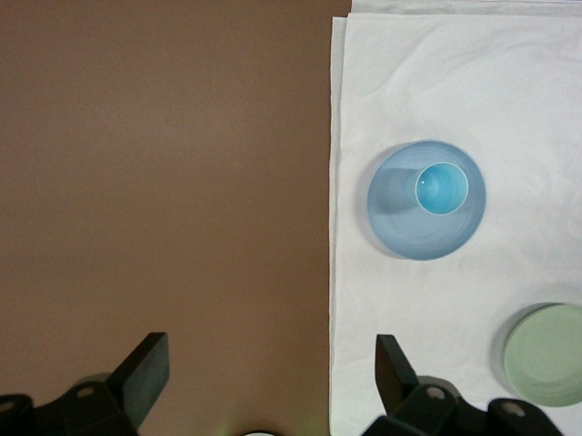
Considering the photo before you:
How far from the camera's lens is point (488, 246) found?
0.611m

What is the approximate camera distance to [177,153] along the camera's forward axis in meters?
0.580

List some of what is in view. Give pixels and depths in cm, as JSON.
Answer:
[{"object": "blue plate", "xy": [401, 229], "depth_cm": 59.8}, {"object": "cup", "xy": [442, 188], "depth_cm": 55.9}]

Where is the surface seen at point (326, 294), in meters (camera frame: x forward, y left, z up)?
(0.622, -0.058, -0.129)

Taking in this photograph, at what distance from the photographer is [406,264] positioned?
0.614m

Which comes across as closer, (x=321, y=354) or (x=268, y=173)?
(x=268, y=173)

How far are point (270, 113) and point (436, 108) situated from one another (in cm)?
27.1

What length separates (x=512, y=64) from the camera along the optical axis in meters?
0.560

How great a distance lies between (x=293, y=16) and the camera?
54.7cm

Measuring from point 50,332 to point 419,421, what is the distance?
72.9cm

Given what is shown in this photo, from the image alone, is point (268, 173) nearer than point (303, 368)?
Yes

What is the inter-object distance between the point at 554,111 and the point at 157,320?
2.497ft

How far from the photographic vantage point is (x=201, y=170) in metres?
0.585

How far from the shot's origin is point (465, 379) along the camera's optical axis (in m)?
0.652

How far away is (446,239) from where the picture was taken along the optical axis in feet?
1.961

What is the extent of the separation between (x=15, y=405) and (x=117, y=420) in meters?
0.036

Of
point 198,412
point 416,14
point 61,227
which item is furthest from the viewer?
point 198,412

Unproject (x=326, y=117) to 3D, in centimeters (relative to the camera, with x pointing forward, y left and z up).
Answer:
(57.3, -5.4, 17.0)
